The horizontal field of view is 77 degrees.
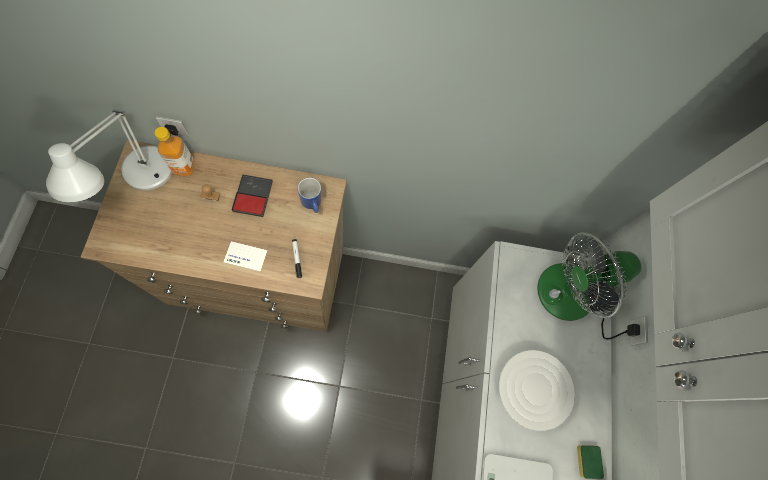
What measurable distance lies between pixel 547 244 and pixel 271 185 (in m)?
1.151

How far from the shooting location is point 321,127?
146.0cm

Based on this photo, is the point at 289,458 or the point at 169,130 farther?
the point at 289,458

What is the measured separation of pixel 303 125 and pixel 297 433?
1.481m

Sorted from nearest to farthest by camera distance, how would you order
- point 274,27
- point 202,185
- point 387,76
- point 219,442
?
point 274,27 → point 387,76 → point 202,185 → point 219,442

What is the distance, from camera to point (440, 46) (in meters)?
1.073

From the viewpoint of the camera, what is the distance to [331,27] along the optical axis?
1.071 meters

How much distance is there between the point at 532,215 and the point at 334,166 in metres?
0.751

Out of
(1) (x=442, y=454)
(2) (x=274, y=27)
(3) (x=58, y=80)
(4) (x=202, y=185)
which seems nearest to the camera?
(2) (x=274, y=27)

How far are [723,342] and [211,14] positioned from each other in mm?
1234

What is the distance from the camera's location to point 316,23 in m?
1.067

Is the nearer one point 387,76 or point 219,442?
point 387,76

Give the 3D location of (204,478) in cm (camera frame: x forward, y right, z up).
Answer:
(215.6, -80.0, -106.3)

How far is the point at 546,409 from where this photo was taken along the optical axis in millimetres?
1541

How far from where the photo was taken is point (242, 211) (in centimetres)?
166.8

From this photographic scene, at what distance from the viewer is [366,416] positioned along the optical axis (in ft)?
7.542

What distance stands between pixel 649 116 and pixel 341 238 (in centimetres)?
140.2

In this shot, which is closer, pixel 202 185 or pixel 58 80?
pixel 58 80

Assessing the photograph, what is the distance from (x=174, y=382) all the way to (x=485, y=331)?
150.4 centimetres

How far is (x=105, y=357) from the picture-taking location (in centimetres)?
228.9

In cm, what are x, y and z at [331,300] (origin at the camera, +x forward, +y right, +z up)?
(234.1, -25.4, -29.3)

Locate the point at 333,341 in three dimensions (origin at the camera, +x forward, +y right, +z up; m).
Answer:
(2.402, -0.251, -0.504)

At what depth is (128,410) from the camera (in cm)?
222.2
